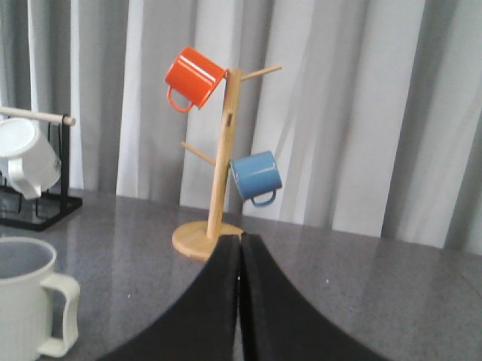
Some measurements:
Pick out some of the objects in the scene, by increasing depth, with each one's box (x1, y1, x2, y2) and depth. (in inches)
1. white mug: [0, 237, 80, 361], 12.2 in
2. orange mug: [165, 47, 227, 112], 20.6 in
3. white mug: [0, 118, 60, 199], 21.3 in
4. blue mug: [230, 151, 282, 207], 22.5 in
5. wooden mug tree: [172, 65, 281, 260], 24.0 in
6. black mug rack: [0, 116, 82, 231], 26.9 in
7. white curtain: [0, 0, 482, 254], 27.2 in

